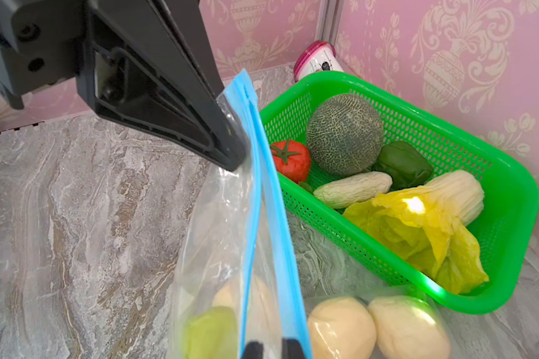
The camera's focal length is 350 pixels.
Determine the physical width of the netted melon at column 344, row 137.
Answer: roughly 112 mm
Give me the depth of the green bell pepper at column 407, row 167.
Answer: roughly 531 mm
